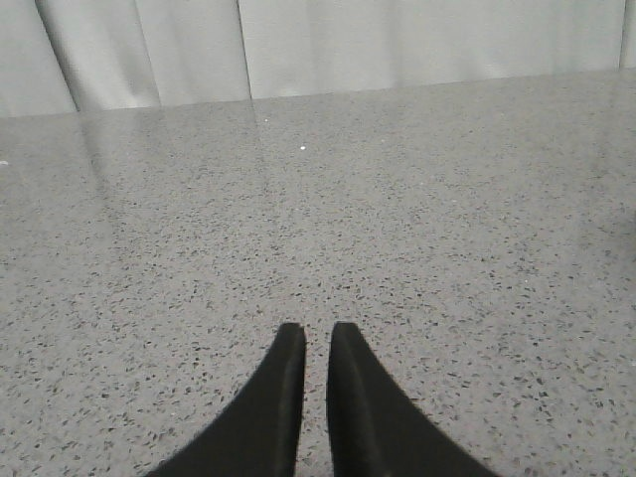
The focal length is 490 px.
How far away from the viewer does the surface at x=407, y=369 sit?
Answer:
20.0 centimetres
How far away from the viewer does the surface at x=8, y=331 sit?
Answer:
24.9 centimetres
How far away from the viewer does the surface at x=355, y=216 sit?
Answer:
32.1 centimetres
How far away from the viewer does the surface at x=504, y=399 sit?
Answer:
18.2 centimetres
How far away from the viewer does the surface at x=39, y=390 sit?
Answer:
21.0 centimetres
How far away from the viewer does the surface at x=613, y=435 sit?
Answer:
16.5 centimetres
